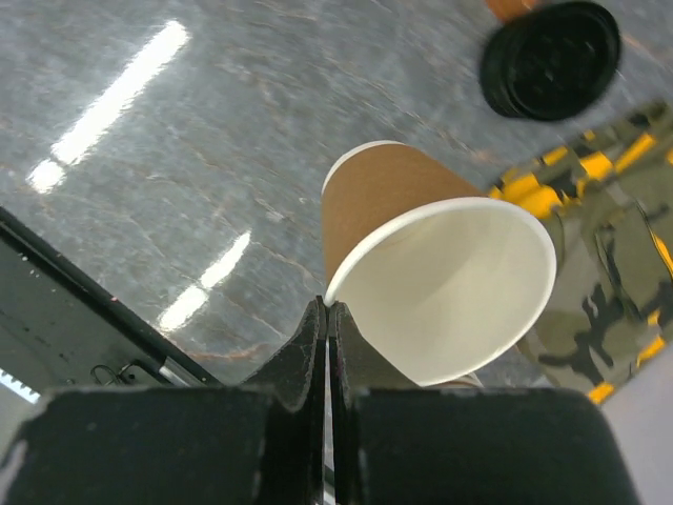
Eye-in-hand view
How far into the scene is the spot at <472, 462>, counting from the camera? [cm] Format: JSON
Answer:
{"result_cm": 3.1}
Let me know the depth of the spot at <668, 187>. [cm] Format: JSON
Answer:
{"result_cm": 40.0}
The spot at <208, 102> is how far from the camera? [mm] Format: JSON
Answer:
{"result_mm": 374}
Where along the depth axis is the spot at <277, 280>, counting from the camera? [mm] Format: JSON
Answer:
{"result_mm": 430}
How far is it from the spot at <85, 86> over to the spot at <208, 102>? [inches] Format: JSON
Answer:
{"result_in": 4.2}
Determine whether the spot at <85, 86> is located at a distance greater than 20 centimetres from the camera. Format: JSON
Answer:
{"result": true}
